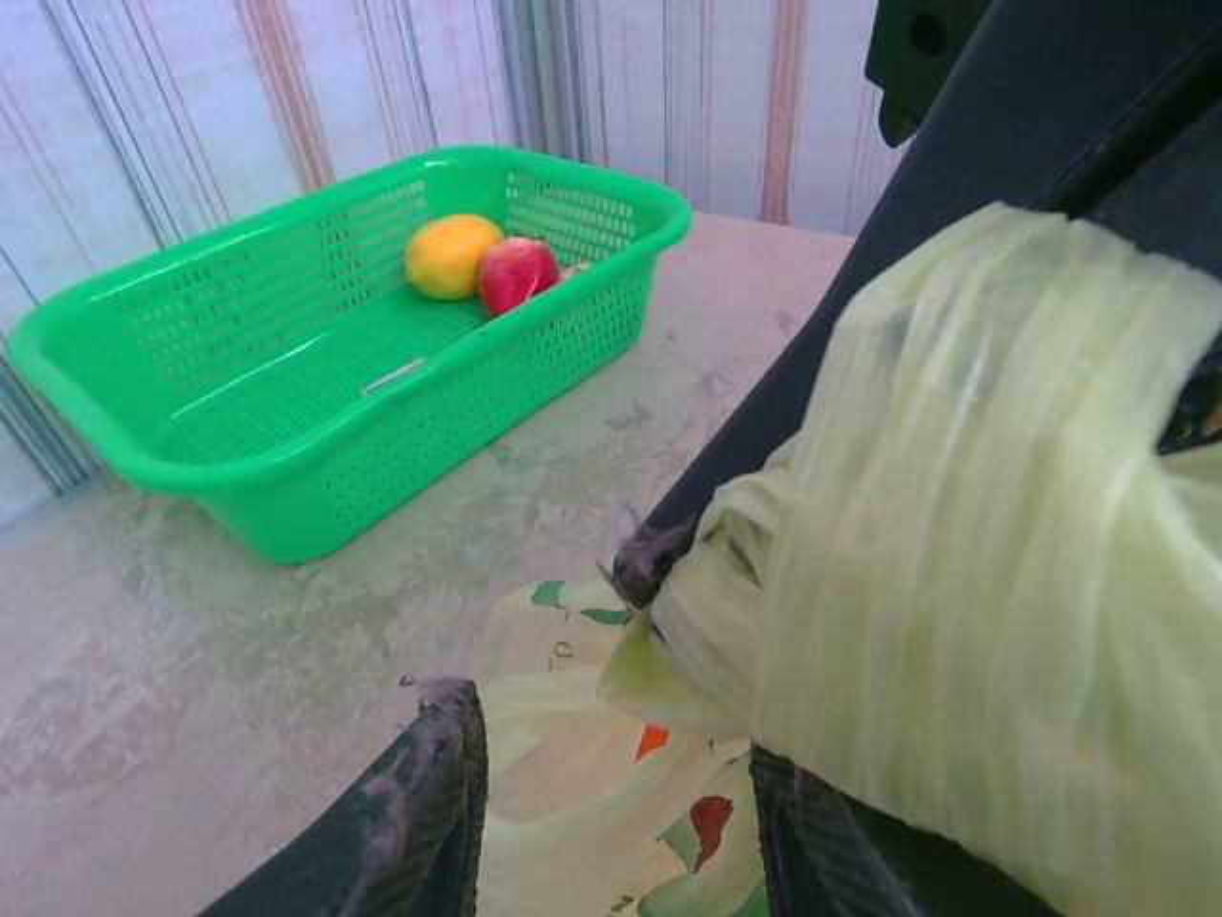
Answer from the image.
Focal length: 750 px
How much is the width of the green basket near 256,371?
About 0.341 m, judging by the image.

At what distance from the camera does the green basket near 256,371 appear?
Around 0.537 m.

